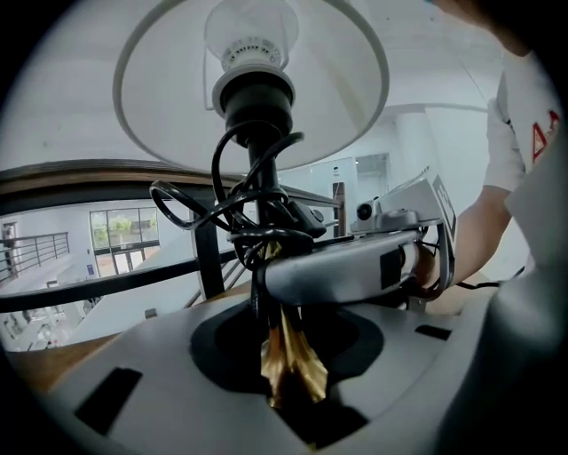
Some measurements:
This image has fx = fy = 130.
Input: Which is the more faraway one, the surface at (327, 285) or the surface at (190, 265)?
Output: The surface at (190, 265) sits farther back.
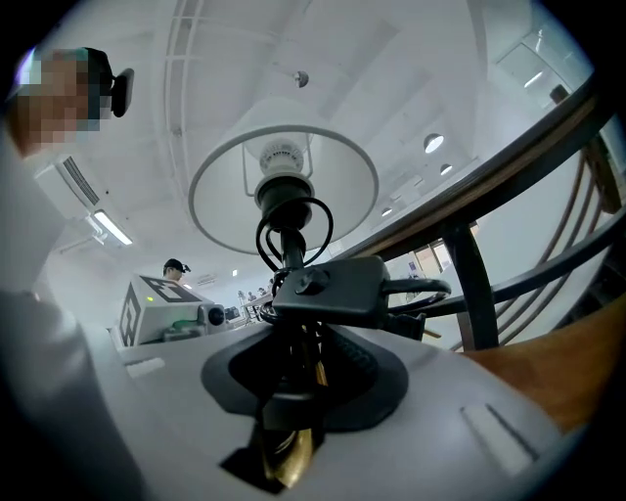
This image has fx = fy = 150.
Input: Which is the more faraway one, the surface at (347, 114) or the surface at (405, 202)?
Output: The surface at (405, 202) sits farther back.
